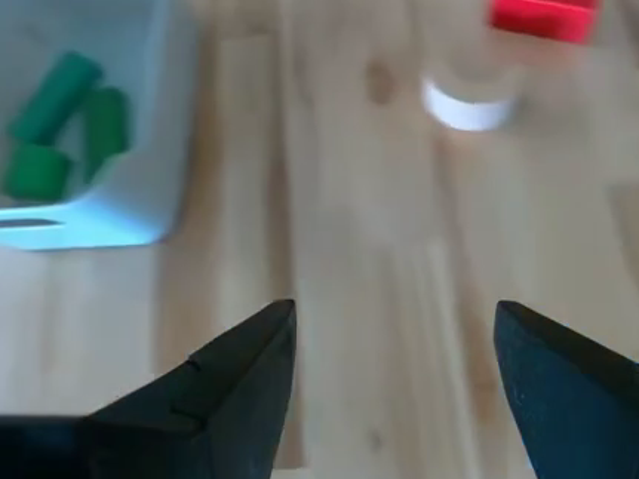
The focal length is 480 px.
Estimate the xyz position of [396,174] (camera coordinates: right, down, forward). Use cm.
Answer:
(4.7, -4.0, 28.9)

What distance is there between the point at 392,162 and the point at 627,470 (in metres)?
0.24

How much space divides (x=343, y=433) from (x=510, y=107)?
20.7 centimetres

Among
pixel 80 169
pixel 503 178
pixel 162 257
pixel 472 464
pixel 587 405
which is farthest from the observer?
pixel 80 169

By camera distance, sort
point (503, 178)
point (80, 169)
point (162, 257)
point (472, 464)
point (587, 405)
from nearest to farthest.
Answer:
point (587, 405), point (472, 464), point (503, 178), point (162, 257), point (80, 169)

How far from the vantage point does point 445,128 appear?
292 mm

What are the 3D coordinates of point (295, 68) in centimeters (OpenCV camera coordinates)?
(-1.5, -11.6, 32.9)

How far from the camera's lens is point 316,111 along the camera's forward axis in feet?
1.03

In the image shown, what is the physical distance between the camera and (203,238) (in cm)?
30.3

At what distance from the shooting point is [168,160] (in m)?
0.29

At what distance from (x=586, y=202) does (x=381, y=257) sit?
4.75 inches

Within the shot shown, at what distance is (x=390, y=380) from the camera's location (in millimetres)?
256

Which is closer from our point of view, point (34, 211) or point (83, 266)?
point (34, 211)

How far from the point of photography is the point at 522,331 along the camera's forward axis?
0.292 ft

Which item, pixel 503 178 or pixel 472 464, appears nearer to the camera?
pixel 472 464

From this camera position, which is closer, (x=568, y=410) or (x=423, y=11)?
(x=568, y=410)

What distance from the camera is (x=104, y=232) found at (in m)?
0.28

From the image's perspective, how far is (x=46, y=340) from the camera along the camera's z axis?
0.30 m

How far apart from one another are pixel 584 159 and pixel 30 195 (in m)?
0.35

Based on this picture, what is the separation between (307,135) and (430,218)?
9.7 cm

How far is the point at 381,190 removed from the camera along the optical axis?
0.29 metres

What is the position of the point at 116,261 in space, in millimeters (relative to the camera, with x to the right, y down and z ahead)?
(-126, 14, 311)

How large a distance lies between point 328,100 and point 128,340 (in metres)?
0.19
